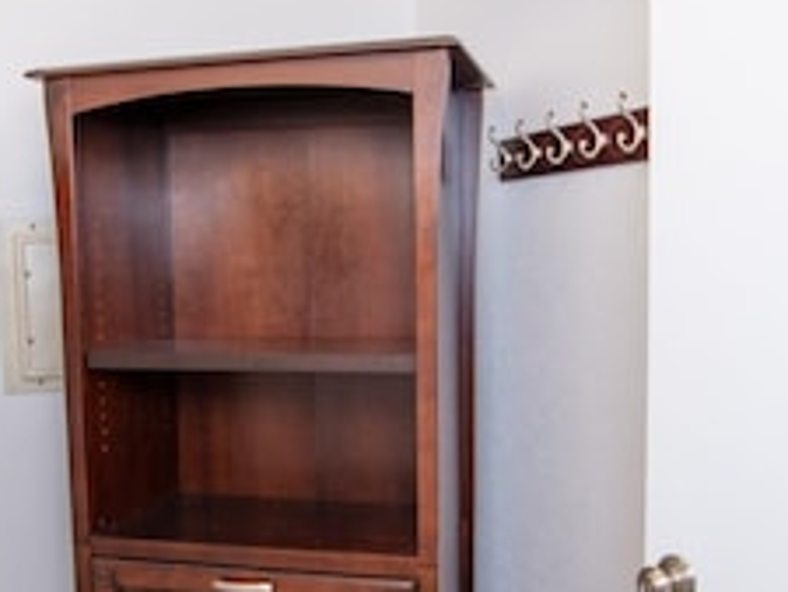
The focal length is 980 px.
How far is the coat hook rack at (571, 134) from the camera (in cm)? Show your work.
Opposite edges: (491, 149), (650, 125)
Real span ≈ 28.8 cm
Span in pixels = sqrt((650 - 491)^2 + (149 - 125)^2) = 161 px
Depth = focal length * real span / span in pixels = 980 * 28.8 / 161 = 175.3 cm
